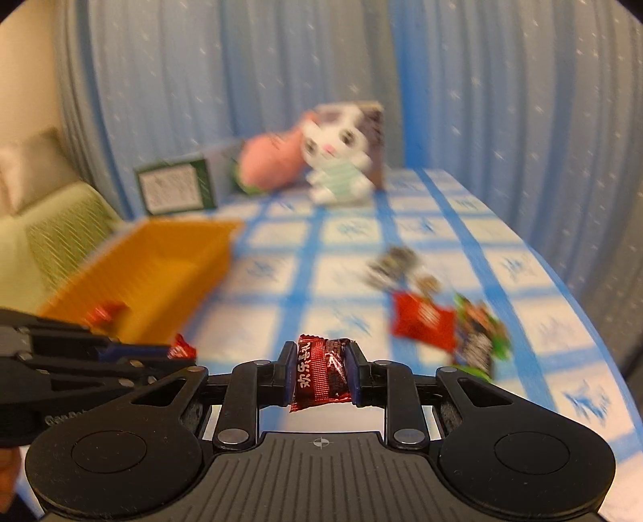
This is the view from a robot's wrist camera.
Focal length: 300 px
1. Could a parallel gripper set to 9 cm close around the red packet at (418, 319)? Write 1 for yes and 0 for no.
1
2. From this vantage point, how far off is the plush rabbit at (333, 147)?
about 51.2 cm
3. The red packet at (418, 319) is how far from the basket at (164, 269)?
about 38.5 cm
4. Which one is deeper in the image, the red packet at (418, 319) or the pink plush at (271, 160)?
the pink plush
